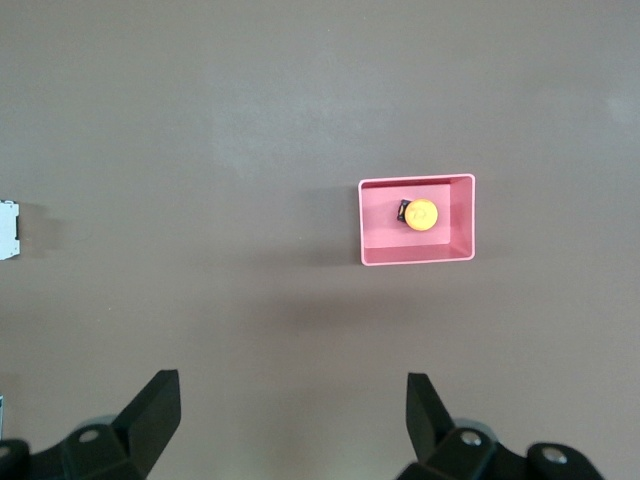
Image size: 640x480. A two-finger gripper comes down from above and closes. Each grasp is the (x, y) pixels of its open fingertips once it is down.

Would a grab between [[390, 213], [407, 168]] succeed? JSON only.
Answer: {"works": false, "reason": "slips"}

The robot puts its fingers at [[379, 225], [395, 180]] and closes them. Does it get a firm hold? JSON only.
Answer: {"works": false, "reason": "misses"}

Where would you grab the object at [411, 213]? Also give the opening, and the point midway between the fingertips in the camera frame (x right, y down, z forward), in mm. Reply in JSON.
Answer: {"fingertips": [[407, 234], [423, 190]], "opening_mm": 60, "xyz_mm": [120, -37, 498]}

